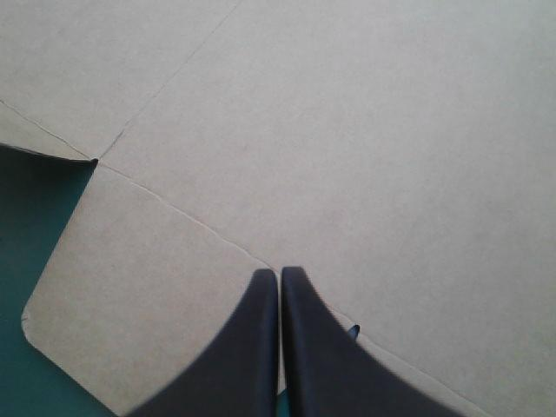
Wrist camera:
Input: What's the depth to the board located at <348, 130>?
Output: The camera is 27.2 cm from the board located at <348, 130>.
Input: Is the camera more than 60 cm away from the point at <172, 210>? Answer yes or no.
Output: no
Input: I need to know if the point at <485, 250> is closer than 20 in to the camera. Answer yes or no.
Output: yes
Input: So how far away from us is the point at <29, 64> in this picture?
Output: Around 30.1 cm.
